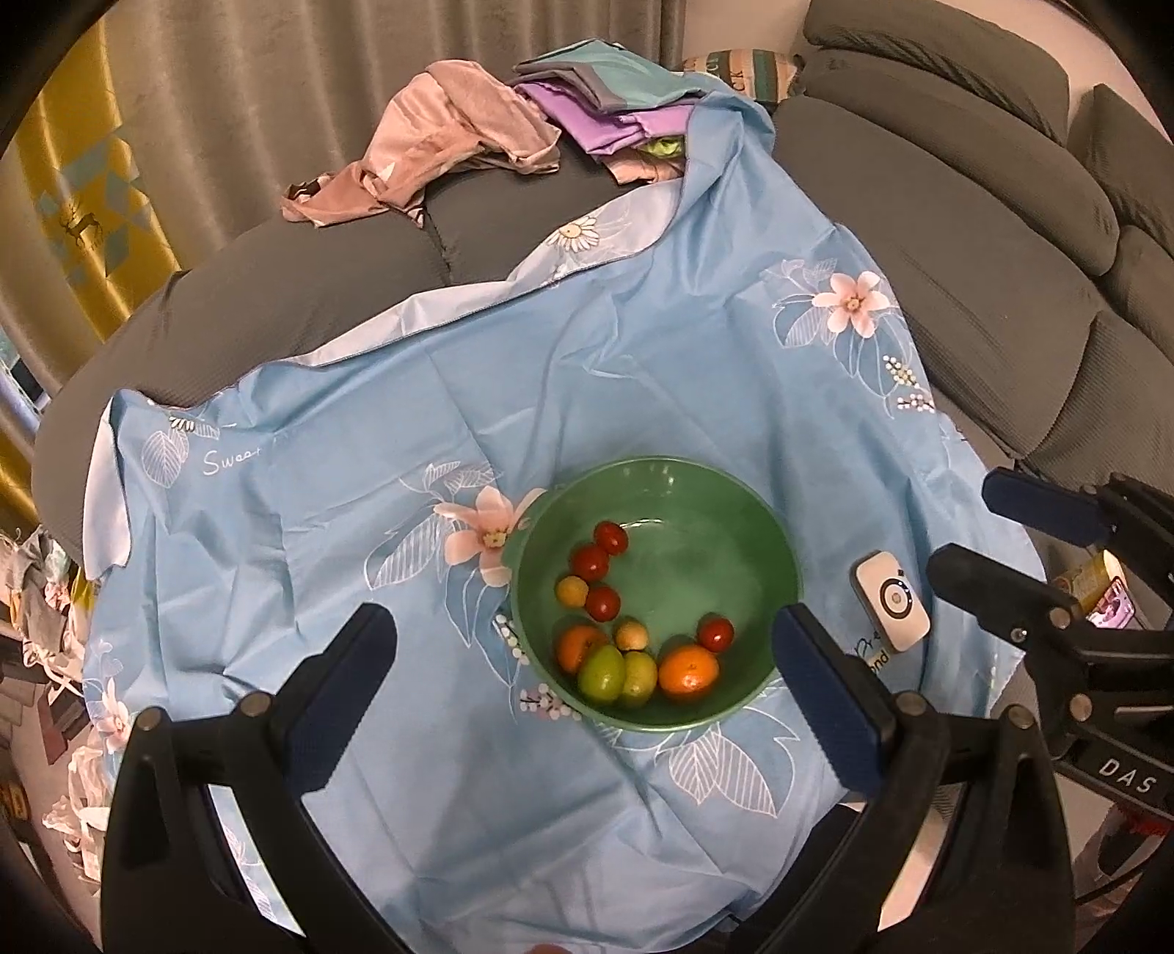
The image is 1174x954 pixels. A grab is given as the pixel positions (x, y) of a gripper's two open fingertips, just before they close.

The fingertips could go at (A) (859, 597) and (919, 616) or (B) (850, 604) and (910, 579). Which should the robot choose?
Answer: B

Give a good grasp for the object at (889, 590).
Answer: [[858, 624], [915, 585]]

